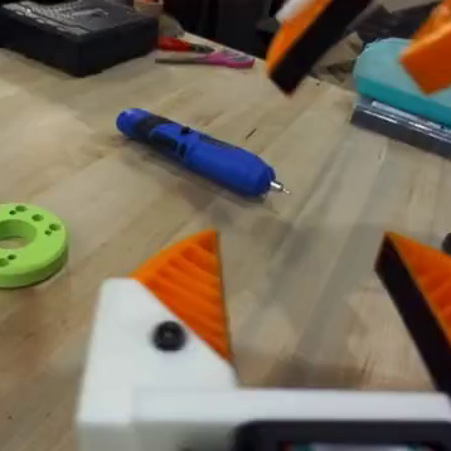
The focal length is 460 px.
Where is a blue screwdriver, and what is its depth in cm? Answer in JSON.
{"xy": [208, 155], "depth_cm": 51.1}
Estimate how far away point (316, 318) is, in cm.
39.4
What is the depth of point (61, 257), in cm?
37.7
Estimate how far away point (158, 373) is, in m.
0.100
